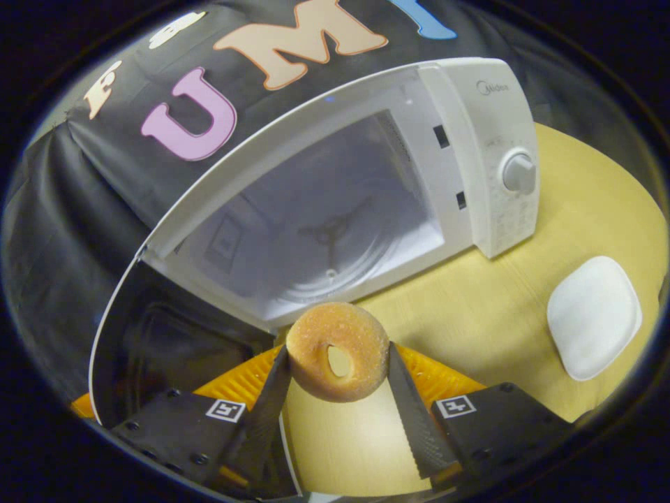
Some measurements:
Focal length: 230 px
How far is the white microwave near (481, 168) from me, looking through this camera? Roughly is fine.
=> 14 centimetres.
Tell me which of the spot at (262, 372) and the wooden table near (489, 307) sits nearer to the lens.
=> The spot at (262, 372).
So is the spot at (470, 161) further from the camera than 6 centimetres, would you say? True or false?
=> True.
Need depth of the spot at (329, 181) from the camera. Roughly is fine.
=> 39 centimetres.
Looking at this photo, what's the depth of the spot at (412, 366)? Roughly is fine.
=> 10 centimetres.
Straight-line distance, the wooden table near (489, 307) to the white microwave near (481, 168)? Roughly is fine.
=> 17 centimetres.
